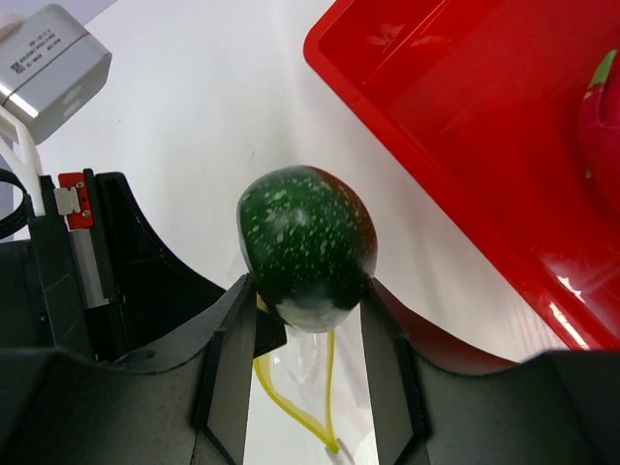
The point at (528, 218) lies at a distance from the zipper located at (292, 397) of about 9.7 in.
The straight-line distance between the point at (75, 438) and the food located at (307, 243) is 3.5 in.
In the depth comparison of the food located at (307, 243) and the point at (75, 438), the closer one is the point at (75, 438).
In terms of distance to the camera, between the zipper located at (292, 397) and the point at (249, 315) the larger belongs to the zipper located at (292, 397).
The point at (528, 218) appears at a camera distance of 10.6 in.
